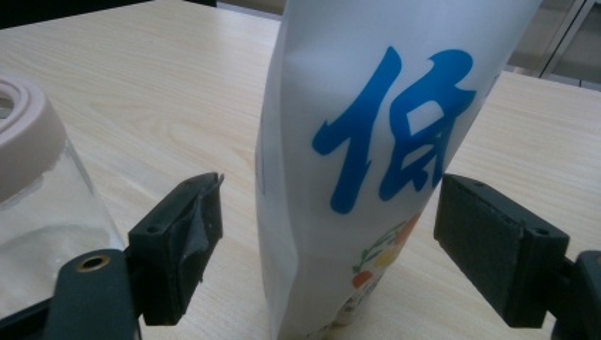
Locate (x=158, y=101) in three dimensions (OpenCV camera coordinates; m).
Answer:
(-0.139, -0.067, 0.300)

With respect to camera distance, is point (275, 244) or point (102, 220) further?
point (102, 220)

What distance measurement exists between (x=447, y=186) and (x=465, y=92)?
0.036m

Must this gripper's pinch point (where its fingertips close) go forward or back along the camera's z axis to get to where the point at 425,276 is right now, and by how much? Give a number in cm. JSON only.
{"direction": "forward", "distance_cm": 5.3}

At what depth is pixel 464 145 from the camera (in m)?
0.266

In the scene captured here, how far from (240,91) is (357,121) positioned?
282mm

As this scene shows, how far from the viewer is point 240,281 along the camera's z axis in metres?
0.159

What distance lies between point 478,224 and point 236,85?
29.9cm

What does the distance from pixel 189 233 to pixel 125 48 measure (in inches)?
16.70

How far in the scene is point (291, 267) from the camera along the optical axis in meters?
0.087

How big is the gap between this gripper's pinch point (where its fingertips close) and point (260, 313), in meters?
0.076

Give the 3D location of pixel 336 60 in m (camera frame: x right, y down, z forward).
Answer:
(0.007, -0.020, 0.057)

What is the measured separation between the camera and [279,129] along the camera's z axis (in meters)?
0.063

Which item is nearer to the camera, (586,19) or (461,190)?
(461,190)

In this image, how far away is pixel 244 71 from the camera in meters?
0.364

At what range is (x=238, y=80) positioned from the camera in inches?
13.59

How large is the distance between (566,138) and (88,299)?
0.370 m

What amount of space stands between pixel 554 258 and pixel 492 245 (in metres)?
0.012

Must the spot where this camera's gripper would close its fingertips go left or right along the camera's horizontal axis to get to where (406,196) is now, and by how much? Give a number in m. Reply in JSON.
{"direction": "right", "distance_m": 0.018}

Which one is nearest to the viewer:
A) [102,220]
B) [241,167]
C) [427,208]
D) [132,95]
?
[102,220]

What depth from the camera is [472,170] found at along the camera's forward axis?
239 millimetres

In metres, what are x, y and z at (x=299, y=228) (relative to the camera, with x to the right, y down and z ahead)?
(0.000, 0.015, 0.078)

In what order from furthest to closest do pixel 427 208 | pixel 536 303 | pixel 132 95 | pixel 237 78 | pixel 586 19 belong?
pixel 586 19 → pixel 237 78 → pixel 132 95 → pixel 427 208 → pixel 536 303

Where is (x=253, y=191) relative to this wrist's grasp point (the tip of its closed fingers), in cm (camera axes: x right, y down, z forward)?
(-4.1, 0.8, 9.7)

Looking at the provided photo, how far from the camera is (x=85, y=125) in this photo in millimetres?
264

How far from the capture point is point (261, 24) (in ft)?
1.676

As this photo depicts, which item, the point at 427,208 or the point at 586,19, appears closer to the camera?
the point at 427,208
